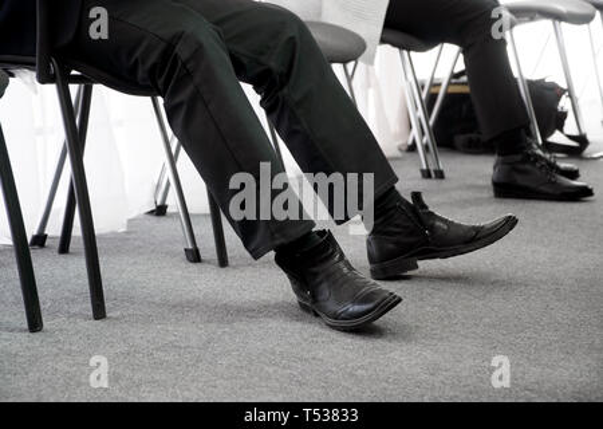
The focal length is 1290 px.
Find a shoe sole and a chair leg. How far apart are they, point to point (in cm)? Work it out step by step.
Shoe sole: at (438, 254), depth ≈ 235.2 cm
Chair leg: at (82, 192), depth ≈ 219.4 cm
Gap in the image plane ≈ 63.4 cm
Depth gap = 235.2 − 219.4 = 15.8 cm
Straight-line distance = √(gap in the image plane² + depth gap²) = √(63.4² + 15.8²) = 65.3 cm
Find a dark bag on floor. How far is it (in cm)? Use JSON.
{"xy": [465, 117], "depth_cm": 451.4}
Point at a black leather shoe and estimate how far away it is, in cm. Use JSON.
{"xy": [425, 237], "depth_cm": 233.2}
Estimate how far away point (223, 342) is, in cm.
202.6
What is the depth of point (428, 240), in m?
2.337
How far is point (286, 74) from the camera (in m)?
2.202
